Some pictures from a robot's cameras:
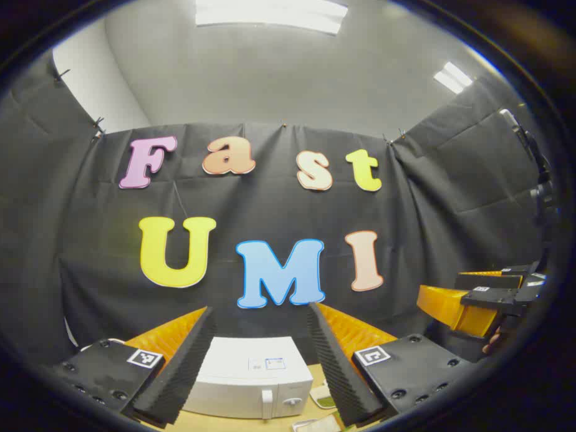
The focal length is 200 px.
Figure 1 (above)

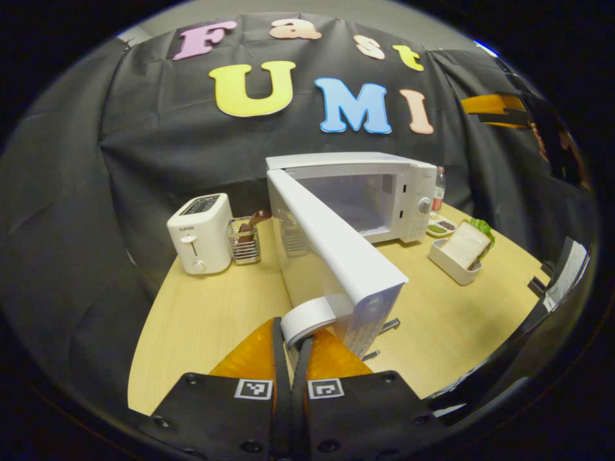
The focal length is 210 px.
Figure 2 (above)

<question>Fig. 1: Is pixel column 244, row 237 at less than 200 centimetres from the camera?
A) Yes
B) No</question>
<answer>A) Yes</answer>
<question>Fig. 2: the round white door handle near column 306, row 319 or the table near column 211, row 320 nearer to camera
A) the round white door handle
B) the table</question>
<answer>A) the round white door handle</answer>
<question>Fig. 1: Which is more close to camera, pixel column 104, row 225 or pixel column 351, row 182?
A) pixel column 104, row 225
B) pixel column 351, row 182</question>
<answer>A) pixel column 104, row 225</answer>
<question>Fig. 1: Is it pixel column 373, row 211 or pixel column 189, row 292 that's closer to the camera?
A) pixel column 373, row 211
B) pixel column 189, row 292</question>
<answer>B) pixel column 189, row 292</answer>
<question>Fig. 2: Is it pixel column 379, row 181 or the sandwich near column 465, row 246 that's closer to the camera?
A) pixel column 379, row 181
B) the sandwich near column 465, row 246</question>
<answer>B) the sandwich near column 465, row 246</answer>
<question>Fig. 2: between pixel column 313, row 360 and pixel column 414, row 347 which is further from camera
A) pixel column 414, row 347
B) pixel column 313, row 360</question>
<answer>A) pixel column 414, row 347</answer>
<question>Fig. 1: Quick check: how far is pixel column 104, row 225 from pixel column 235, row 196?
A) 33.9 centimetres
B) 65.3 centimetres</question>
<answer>B) 65.3 centimetres</answer>
